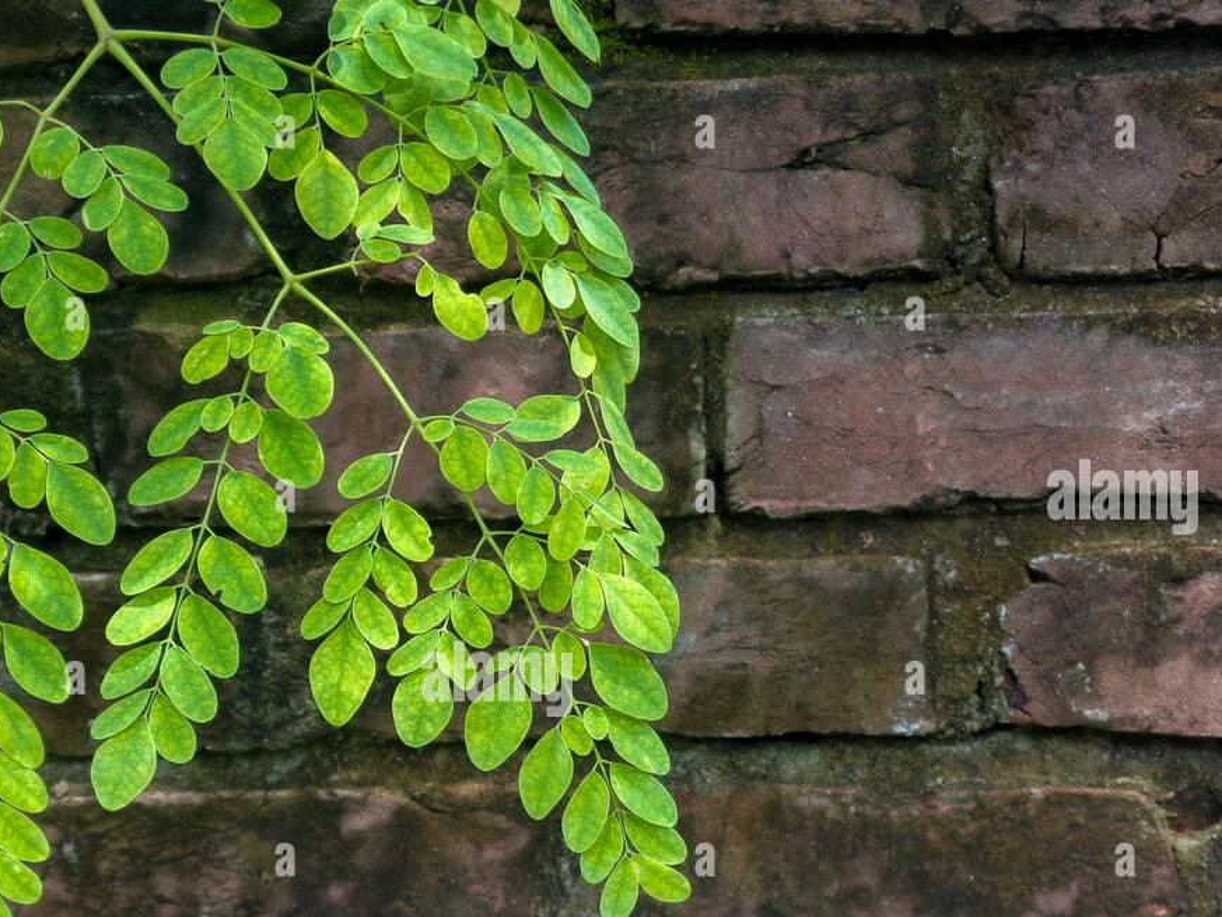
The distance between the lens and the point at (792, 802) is 34.3 inches.
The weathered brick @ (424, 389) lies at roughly 33.7 inches from the camera.
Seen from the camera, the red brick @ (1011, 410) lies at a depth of 33.6 inches.
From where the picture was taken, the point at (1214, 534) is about 33.8 inches away.
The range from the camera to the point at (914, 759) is 34.2 inches.
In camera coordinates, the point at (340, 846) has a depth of 34.5 inches.
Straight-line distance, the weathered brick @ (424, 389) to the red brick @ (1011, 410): 9.2 inches.
